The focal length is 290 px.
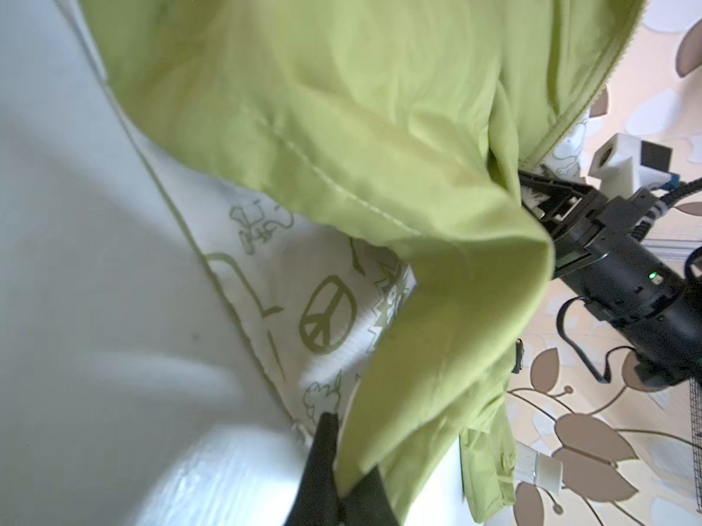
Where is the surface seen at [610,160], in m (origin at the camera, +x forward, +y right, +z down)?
(0.292, 0.251, -0.093)

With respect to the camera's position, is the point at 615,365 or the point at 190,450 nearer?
the point at 190,450

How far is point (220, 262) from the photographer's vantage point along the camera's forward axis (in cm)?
8.1

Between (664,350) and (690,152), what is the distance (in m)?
0.52

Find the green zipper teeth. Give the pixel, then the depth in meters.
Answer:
(594, 97), 0.213 meters

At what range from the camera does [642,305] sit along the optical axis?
0.23m

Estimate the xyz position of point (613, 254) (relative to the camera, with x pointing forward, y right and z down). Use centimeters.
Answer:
(23.3, 20.3, -0.7)

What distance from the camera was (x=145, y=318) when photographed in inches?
2.70

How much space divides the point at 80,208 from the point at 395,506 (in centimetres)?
11.0

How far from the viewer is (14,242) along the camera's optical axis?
0.161 ft

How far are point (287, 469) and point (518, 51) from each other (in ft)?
0.76

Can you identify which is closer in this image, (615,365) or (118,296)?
(118,296)

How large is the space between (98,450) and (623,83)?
699 mm

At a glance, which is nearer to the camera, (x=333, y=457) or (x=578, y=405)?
(x=333, y=457)

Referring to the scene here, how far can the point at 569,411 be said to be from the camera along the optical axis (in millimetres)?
686

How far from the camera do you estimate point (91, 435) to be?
6.3 cm

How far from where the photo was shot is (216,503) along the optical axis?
9.0 centimetres

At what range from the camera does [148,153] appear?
62 millimetres
